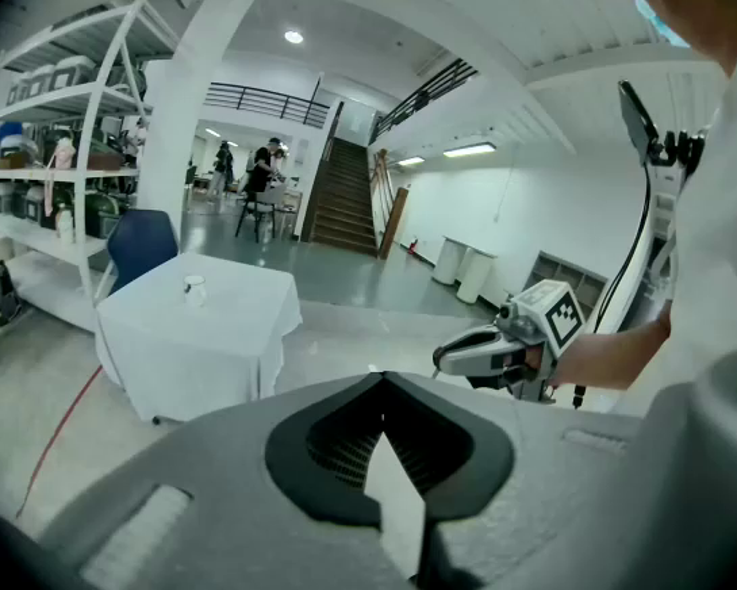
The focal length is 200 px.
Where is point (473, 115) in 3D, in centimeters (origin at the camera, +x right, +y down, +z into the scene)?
(141.5, -245.5, 195.1)

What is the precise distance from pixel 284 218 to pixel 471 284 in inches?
119.21

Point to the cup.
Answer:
(196, 286)

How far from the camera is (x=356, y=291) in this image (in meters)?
2.129

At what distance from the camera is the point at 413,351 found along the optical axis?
78.66 inches

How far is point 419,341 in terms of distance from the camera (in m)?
2.161

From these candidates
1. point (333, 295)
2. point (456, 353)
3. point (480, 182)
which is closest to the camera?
point (456, 353)

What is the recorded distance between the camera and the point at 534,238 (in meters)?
2.188

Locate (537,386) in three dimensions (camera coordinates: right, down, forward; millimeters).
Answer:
(225, 132, 215)

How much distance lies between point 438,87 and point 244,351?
15.395 ft

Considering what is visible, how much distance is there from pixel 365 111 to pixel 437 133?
10.965ft

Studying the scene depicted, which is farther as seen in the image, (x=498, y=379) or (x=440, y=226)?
(x=440, y=226)

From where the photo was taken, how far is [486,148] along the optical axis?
7.563 ft

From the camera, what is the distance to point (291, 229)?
3213mm

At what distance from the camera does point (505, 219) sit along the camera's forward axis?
2614mm

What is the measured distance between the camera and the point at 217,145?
4876mm

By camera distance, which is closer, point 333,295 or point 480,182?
point 333,295

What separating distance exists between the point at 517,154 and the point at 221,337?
4060mm
